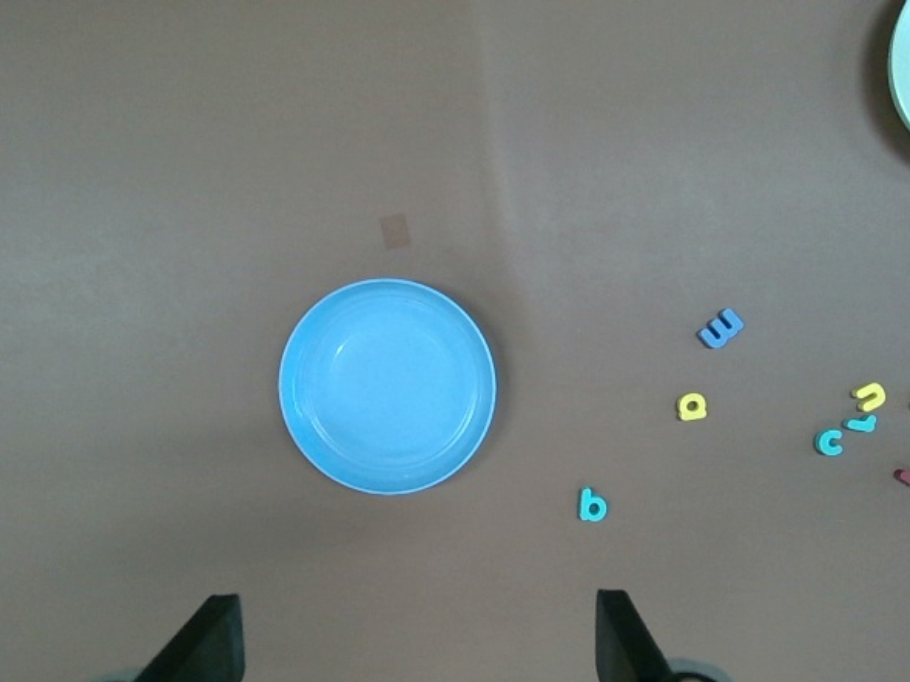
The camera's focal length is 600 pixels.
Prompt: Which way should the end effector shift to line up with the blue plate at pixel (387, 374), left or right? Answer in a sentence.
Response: Relative to the gripper, the blue plate at pixel (387, 374) is on the left.

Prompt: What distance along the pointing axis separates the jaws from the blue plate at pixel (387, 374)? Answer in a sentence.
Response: Depth-wise, along the approach, the blue plate at pixel (387, 374) lies in front of the fingers by 399 mm.

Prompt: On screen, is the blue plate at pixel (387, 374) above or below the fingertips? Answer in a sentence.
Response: In the frame, the blue plate at pixel (387, 374) is above the fingertips.

